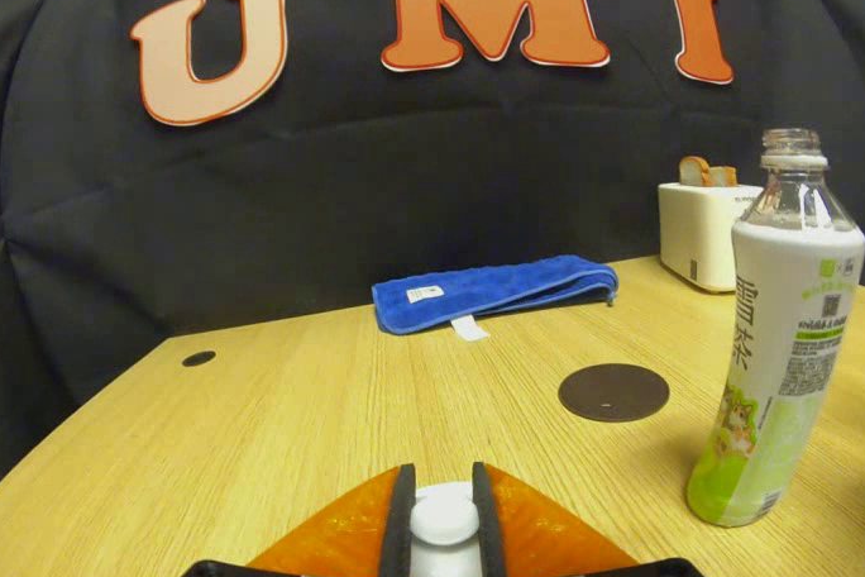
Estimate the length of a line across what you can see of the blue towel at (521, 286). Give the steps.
Real size ≈ 31.2 cm
Edge pixels: (376, 310), (613, 272)
Size in pixels = sqrt((613 - 376)^2 + (310 - 272)^2) = 240 px
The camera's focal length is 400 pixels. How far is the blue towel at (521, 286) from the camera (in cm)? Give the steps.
Distance from the camera = focal length * real size / size in pixels = 400 * 31.2 / 240 = 52.0 cm
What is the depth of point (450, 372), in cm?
37.6
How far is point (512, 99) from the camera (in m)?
0.503
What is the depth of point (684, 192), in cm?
45.7
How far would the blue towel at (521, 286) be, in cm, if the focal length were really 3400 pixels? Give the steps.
Distance from the camera = focal length * real size / size in pixels = 3400 * 31.2 / 240 = 442.0 cm
